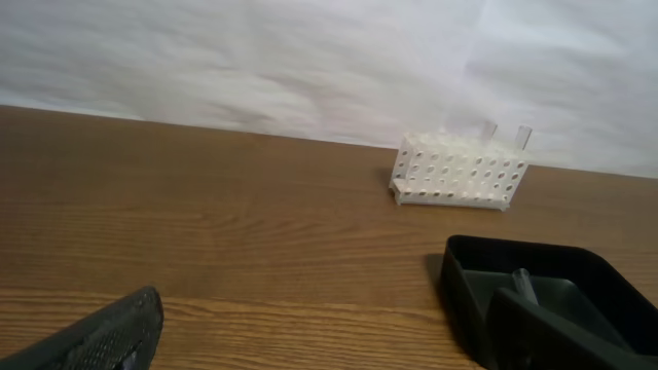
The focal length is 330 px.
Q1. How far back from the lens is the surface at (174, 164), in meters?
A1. Approx. 0.488 m

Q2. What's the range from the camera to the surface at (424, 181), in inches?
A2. Approx. 18.5 in

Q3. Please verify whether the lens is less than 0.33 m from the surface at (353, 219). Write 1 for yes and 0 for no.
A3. 0

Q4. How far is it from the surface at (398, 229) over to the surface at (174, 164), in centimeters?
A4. Approx. 33.2 cm

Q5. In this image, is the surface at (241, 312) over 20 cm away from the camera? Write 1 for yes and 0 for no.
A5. 1

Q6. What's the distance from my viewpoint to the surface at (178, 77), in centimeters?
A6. Approx. 56.4 cm

